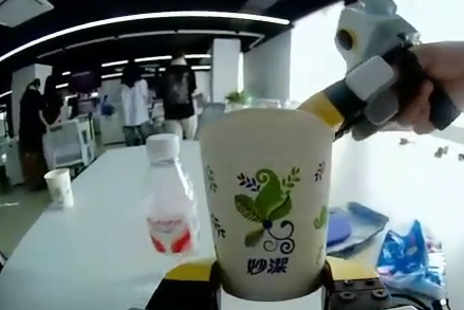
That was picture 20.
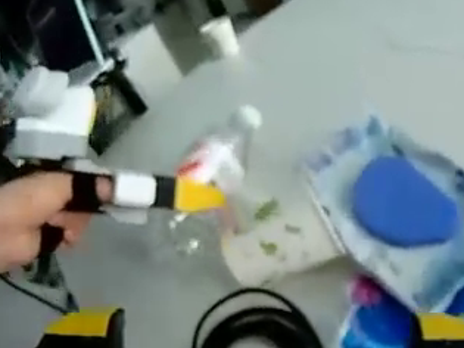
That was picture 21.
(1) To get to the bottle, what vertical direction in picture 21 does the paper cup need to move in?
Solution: up
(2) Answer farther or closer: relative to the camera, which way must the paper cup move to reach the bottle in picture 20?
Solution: farther
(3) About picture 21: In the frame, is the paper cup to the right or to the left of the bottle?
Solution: right
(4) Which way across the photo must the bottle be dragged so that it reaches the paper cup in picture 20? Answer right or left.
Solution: right
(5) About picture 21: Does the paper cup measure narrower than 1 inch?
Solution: no
